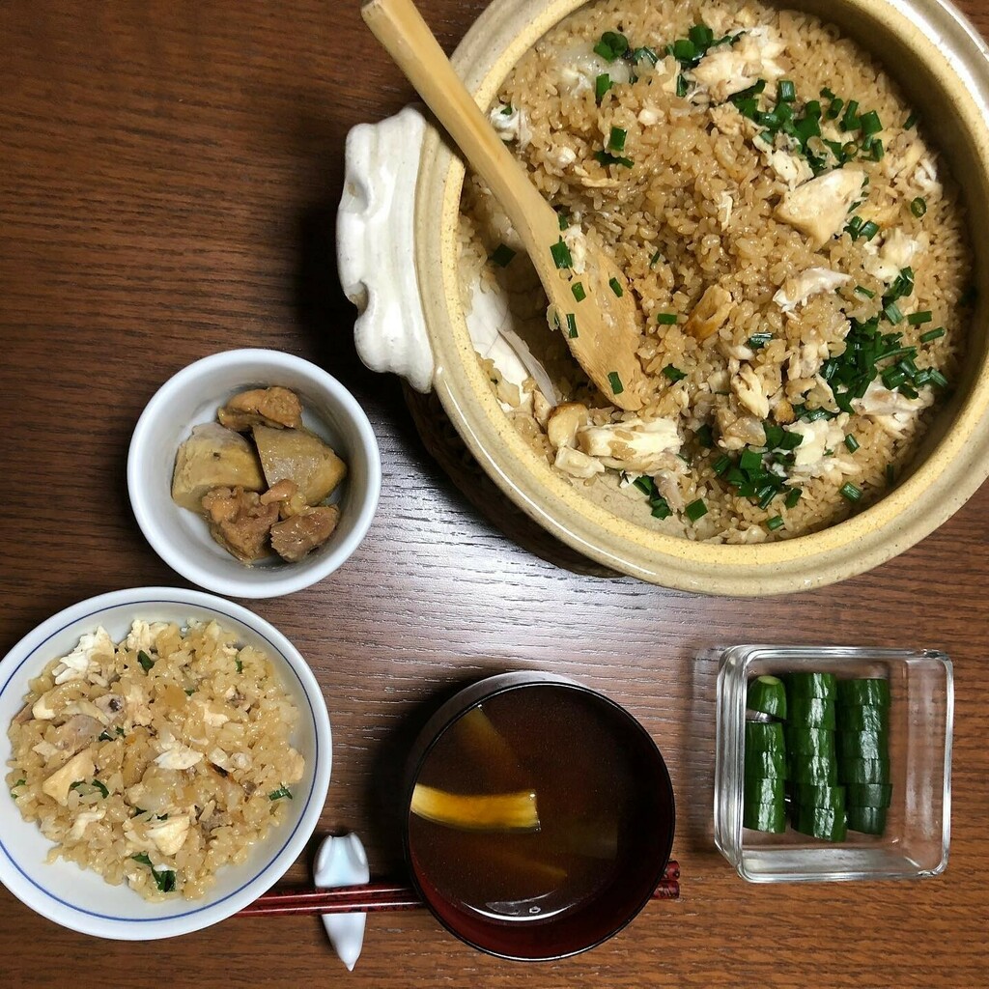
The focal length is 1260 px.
What does the small white bowl at pixel [200, 409] measure across? No need to be exact.
99 millimetres or so.
Could you tell me whether the square glass dish would fit into a gap 50 millimetres wide?
no
Looking at this picture, how long is the white ceramic chopstick rest? No need to be exact.
around 59 millimetres
